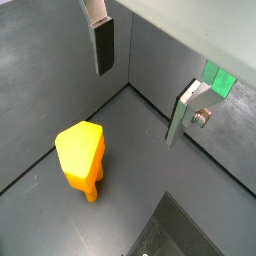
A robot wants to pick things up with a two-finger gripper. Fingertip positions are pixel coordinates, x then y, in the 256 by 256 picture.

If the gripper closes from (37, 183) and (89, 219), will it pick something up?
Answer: No

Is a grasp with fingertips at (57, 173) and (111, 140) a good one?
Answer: Yes

